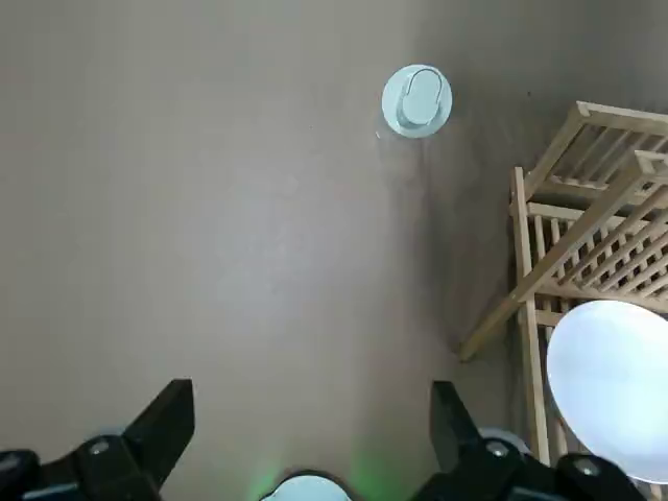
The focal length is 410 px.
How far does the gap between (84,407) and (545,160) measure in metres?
0.82

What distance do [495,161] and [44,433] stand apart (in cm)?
87.9

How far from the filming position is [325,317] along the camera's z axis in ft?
2.13

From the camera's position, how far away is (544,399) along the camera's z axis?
43.7 cm

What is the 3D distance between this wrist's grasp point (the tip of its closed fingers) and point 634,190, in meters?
0.31

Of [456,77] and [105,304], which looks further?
[105,304]

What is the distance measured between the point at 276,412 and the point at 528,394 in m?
0.42

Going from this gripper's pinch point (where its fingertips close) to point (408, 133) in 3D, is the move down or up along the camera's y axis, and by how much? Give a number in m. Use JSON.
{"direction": "up", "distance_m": 0.159}

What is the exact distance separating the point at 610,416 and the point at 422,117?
1.215 ft

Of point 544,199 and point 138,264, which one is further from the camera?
point 138,264

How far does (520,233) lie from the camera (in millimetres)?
521

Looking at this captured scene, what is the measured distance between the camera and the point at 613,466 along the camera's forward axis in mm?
90

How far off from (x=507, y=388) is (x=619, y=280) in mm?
267

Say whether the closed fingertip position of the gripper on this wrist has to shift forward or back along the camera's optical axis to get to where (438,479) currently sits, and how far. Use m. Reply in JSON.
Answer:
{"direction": "back", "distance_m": 0.077}

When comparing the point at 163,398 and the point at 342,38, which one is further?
the point at 342,38

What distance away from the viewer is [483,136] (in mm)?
565

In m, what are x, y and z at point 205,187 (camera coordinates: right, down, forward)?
(-0.194, -0.103, 0.601)

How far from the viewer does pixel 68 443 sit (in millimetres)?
715

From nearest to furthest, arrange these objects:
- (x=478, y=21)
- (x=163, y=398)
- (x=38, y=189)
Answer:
(x=163, y=398)
(x=478, y=21)
(x=38, y=189)

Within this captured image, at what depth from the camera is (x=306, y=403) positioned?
2.253 feet

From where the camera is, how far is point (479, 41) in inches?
21.08

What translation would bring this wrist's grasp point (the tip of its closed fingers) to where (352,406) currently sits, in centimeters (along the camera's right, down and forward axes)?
(3.6, 20.4, 53.0)

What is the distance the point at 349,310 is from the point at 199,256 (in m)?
0.25

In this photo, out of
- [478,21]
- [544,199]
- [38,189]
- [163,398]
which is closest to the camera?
[163,398]

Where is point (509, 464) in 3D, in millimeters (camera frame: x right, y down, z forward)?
(39, 47, 90)

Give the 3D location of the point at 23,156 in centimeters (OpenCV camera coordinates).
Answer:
(-46.6, -15.0, 59.9)

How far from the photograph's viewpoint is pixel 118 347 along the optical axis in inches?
26.43
